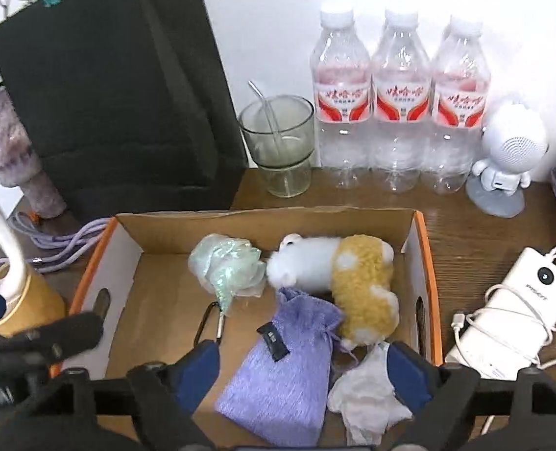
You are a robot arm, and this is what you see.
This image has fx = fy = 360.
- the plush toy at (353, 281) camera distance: 11.9 in.
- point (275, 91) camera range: 16.8 in.
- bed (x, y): Not in this picture.
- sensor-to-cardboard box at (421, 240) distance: 11.8 in.
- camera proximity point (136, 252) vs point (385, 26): Point (385, 26).
